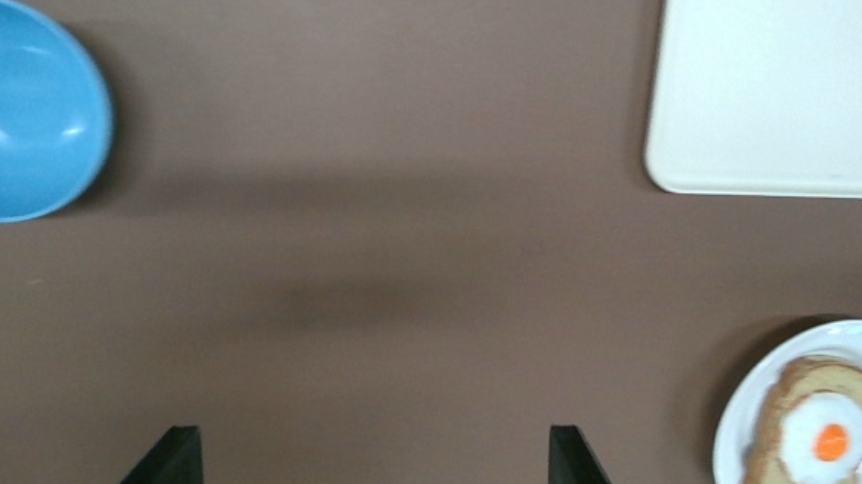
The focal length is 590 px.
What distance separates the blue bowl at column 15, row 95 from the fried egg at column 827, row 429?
about 0.698 metres
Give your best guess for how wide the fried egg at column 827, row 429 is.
about 0.090 metres
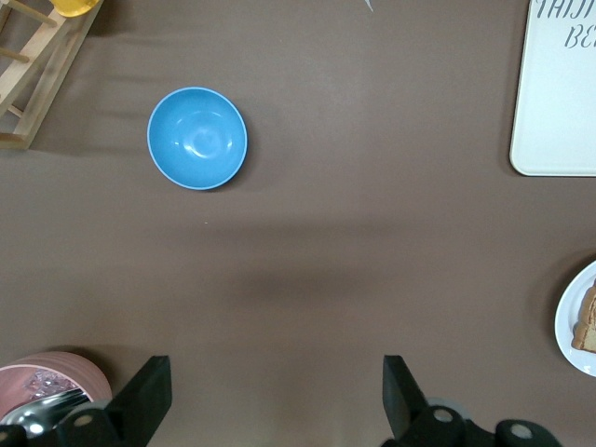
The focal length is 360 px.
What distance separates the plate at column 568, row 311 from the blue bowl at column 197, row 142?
about 0.632 metres
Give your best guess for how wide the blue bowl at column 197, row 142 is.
about 0.134 metres
